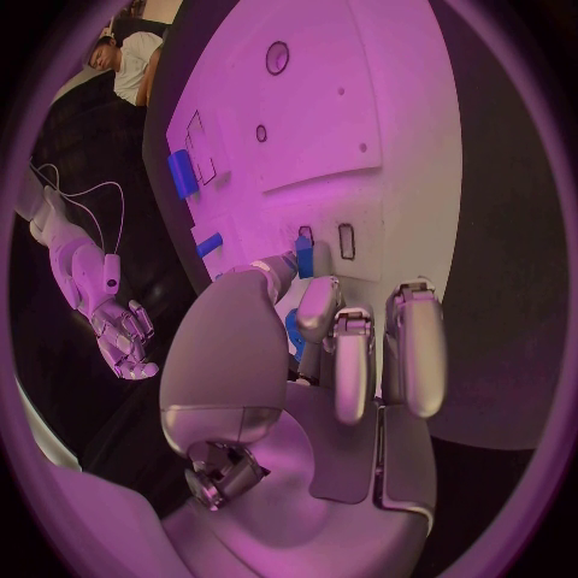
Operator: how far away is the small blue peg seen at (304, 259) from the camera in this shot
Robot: It's 5.3 inches away.
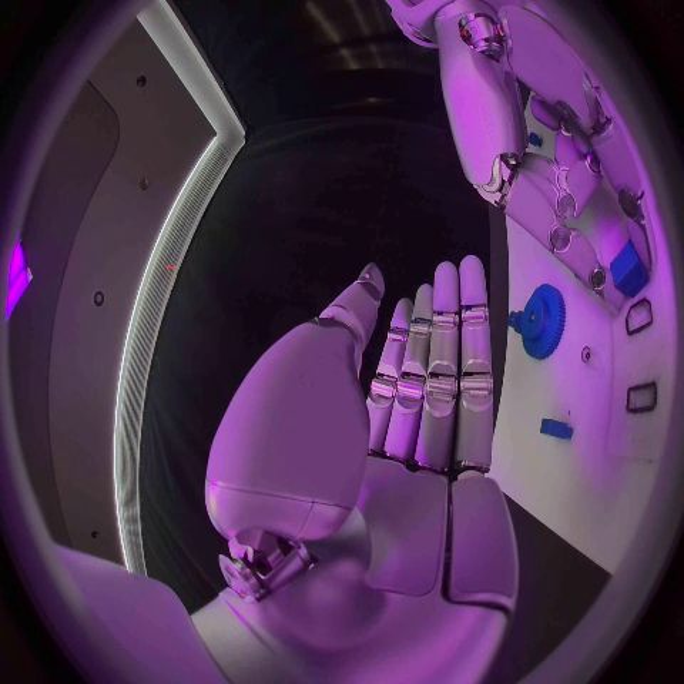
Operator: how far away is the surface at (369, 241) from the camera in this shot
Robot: It's 25.1 inches away.
